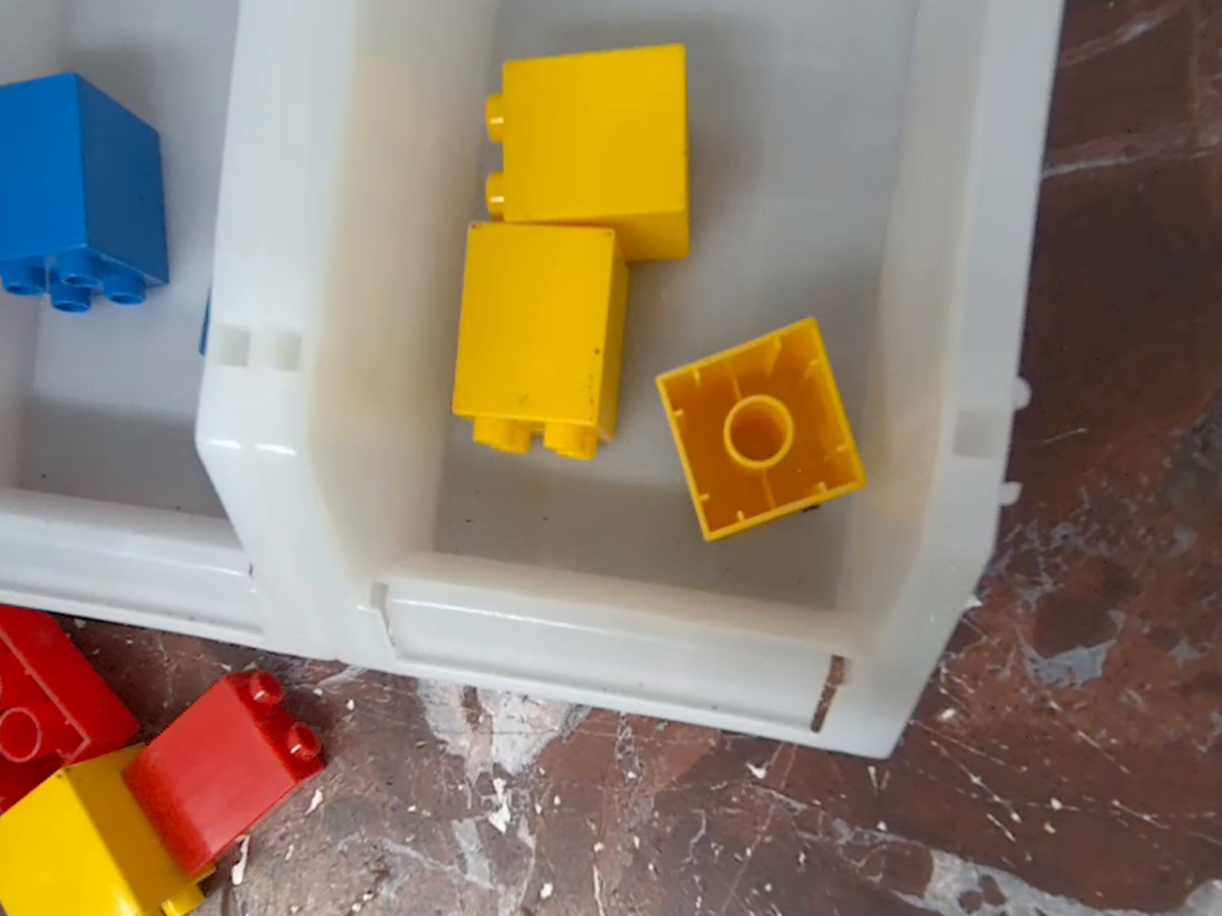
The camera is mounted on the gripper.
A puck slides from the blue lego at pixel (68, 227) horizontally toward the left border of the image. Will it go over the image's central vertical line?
No
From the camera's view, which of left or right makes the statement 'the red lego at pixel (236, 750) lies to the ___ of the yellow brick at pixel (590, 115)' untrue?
Right
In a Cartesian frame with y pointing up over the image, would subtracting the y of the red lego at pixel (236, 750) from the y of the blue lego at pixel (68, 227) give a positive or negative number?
Positive
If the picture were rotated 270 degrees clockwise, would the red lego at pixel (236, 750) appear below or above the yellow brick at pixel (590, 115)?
Below
